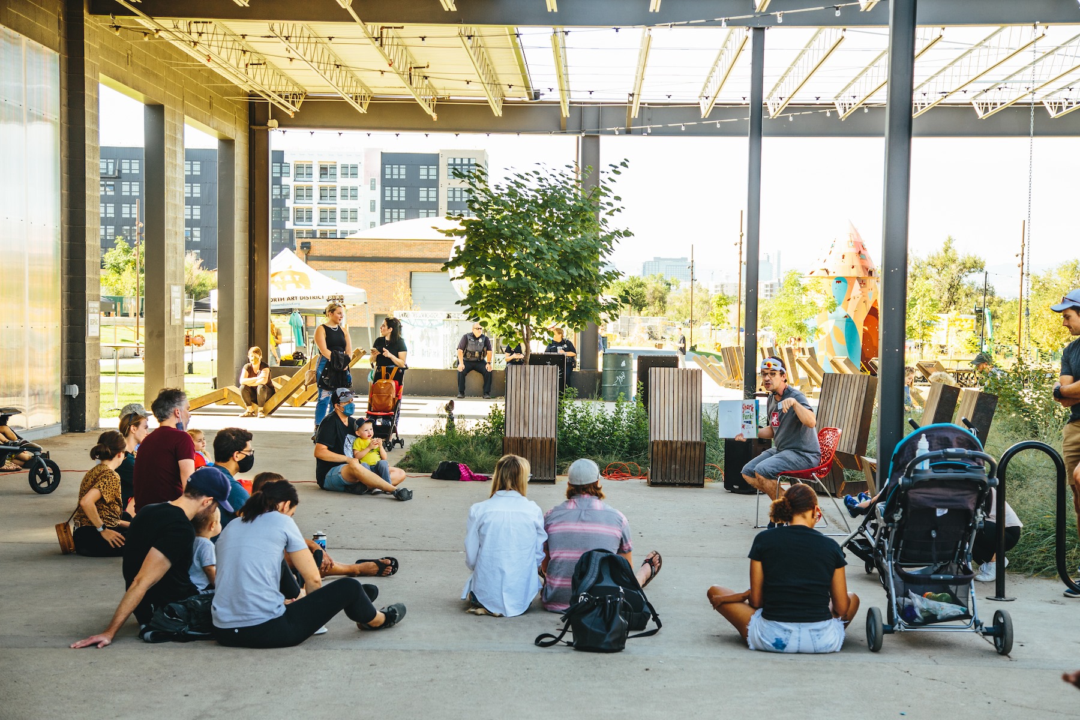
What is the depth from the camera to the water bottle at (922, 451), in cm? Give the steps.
Edges: (923, 434), (922, 469)
Actual size across the view ~ 21.7 cm
Size in the image = sqrt((923 - 922)**2 + (469 - 434)**2) = 35 px
Focal length ~ 950 px
Depth = focal length * actual size / size in the image = 950 * 21.7 / 35 = 589.0 cm
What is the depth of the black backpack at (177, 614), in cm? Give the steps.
Edges: (139, 633), (213, 625)
Actual size across the view ~ 39.7 cm
Size in the image = sqrt((213 - 139)**2 + (633 - 625)**2) = 74 px
Depth = focal length * actual size / size in the image = 950 * 39.7 / 74 = 509.7 cm
